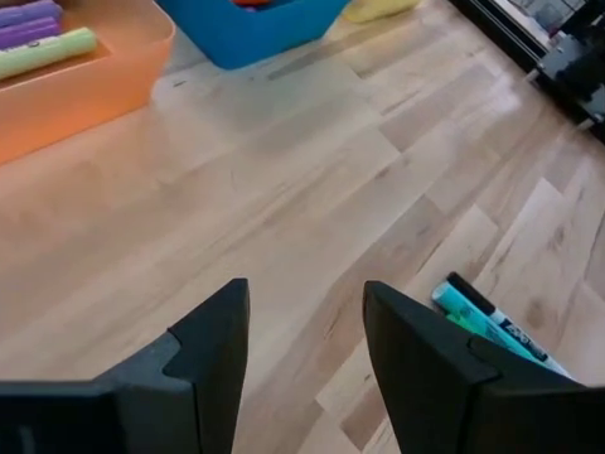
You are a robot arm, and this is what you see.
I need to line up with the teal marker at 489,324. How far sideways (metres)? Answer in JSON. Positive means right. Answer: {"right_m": 0.162}
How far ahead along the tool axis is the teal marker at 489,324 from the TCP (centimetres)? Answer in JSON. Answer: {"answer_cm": 18.6}
